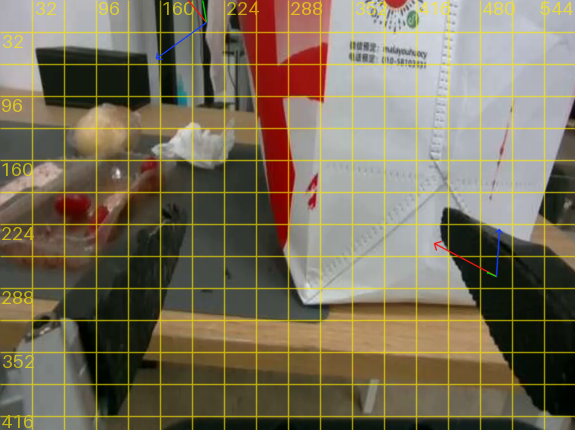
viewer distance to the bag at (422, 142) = 9.5 inches
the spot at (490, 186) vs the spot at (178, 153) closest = The spot at (490, 186)
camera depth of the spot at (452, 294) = 11.1 inches
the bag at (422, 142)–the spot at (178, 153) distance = 15.1 inches
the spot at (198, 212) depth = 15.6 inches
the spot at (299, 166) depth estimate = 10.2 inches
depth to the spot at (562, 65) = 9.1 inches
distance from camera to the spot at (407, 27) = 8.6 inches
